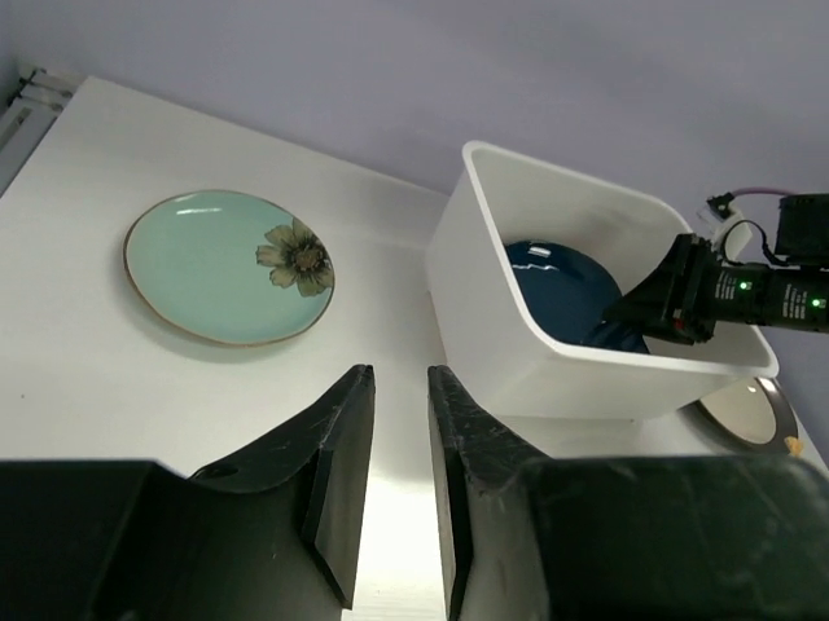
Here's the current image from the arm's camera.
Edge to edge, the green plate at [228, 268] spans 19.6 cm.
